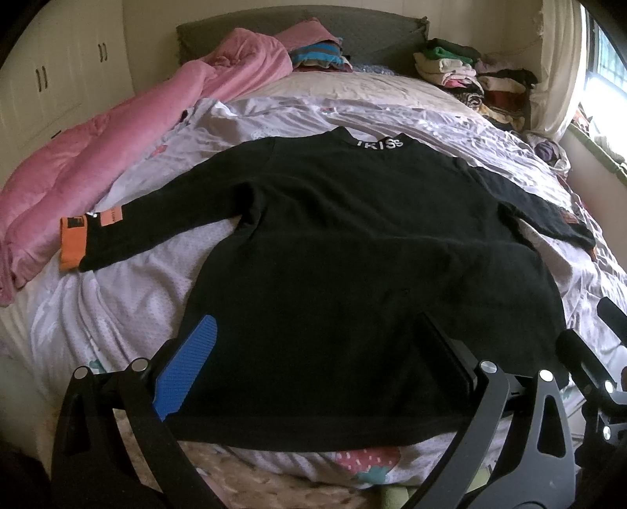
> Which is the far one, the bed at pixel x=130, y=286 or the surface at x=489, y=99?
surface at x=489, y=99
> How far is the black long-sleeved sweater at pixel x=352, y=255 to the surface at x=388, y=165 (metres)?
0.205
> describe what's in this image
A black long-sleeved top with orange cuff patches is laid out on a bed with a pink comforter pushed aside and a pile of folded clothes near the headboard, with black gripper parts in the foreground.
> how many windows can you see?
One
